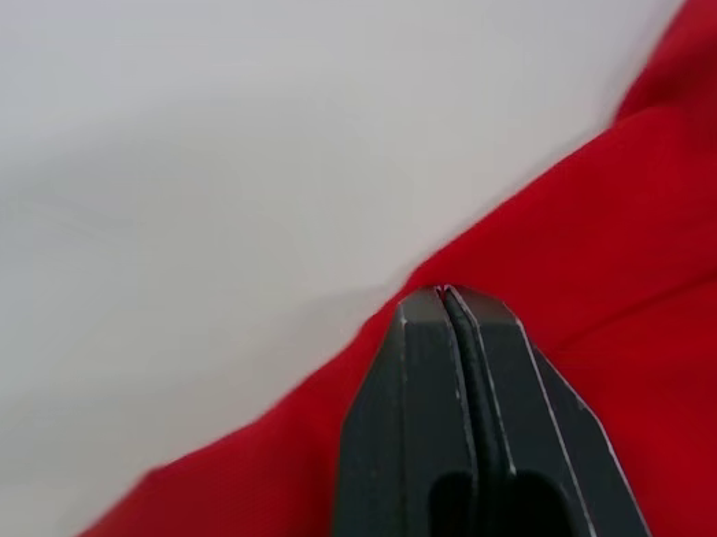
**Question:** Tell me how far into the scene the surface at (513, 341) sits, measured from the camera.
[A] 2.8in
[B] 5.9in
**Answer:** [A]

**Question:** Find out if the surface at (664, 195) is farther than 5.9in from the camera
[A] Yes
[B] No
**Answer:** [B]

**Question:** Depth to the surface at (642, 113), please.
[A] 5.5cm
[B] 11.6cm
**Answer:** [B]

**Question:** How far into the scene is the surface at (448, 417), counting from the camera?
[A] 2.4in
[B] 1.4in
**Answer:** [A]

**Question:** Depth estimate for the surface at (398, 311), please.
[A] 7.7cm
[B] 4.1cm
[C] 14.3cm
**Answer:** [A]

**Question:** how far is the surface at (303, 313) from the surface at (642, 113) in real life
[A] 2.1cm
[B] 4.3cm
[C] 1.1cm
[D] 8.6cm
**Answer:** [D]

